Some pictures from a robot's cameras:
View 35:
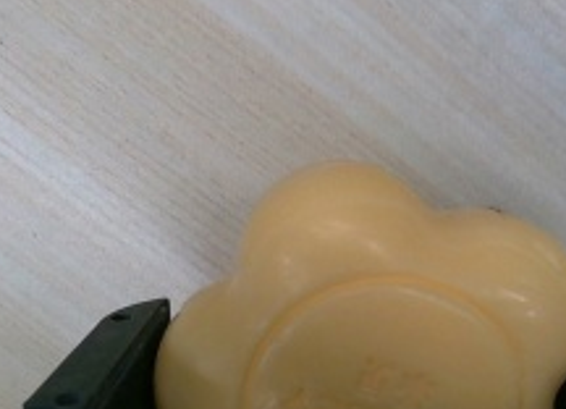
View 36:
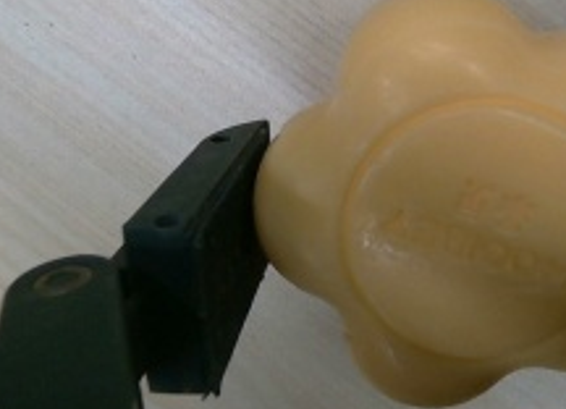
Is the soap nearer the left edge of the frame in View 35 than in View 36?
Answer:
yes
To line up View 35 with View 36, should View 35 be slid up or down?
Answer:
up
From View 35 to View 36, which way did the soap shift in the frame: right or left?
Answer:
right
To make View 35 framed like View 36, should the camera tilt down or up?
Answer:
down
